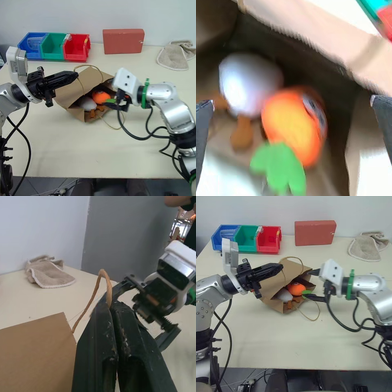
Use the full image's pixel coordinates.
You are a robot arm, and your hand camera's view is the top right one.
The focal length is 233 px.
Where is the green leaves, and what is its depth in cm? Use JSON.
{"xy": [278, 167], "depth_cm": 17.0}
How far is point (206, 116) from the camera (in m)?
0.096
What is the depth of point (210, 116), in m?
0.101
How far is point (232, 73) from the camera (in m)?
0.215
